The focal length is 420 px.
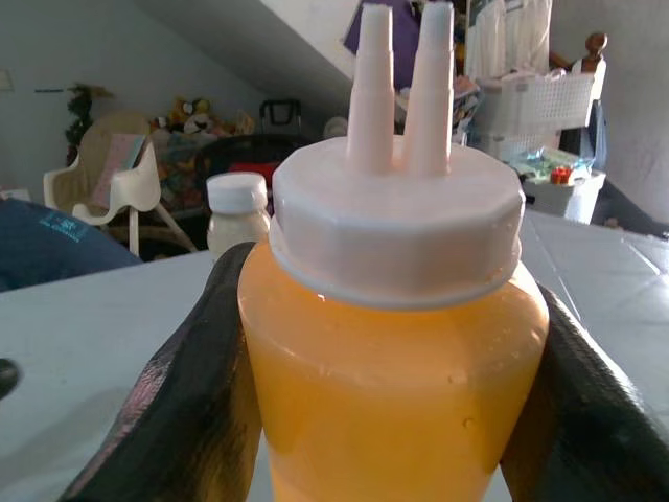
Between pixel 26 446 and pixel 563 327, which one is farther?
pixel 26 446

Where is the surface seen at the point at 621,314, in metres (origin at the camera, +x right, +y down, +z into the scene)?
(0.266, 0.061, 0.389)

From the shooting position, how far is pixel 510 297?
0.207 ft

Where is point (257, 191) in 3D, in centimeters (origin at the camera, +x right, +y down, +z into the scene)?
(-5.2, -3.8, 29.0)

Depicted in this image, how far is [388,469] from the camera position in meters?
0.064

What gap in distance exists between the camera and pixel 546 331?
0.064 m

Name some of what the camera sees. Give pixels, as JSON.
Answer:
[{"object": "yellow squeeze bottle", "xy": [391, 357]}]

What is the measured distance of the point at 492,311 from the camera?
0.200ft

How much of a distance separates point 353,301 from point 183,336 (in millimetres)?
26

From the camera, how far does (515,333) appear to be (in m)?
0.060

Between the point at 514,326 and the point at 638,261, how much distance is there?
54.8cm

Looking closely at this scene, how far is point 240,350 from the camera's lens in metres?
0.060

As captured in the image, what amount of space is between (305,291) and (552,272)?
0.488 metres

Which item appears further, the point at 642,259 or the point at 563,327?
the point at 642,259

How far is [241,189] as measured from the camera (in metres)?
0.279

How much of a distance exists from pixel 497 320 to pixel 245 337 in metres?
0.037

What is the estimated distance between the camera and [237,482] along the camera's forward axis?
0.064 metres

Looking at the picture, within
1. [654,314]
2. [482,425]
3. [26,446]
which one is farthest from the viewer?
[654,314]
